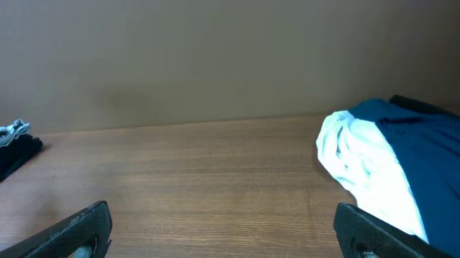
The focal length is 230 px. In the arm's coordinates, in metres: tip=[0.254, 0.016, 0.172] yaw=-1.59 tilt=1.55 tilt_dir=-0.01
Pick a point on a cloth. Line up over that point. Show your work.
Cloth: at (356, 157)
Going straight down, the gripper lands: below the image
Error right in the image ≈ 0.196 m
Error up in the image ≈ 0.260 m
Image right, in the arm's axes = (cos(yaw), sin(yaw)) = (cos(-1.59), sin(-1.59)) = (-0.019, -1.000)
Image up, in the arm's axes = (-sin(yaw), cos(yaw)) = (1.000, -0.019)
Move = error right * image right + error up * image up = 0.196 * (-0.019, -1.000) + 0.260 * (1.000, -0.019) = (0.256, -0.201) m
Target = tip + move = (0.254, 0.016) + (0.256, -0.201) = (0.510, -0.185) m
Length of the move = sqrt(0.256^2 + (-0.201)^2) = 0.325 m
Already lined up (within 0.02 m)? 0.325 >= 0.02, so no
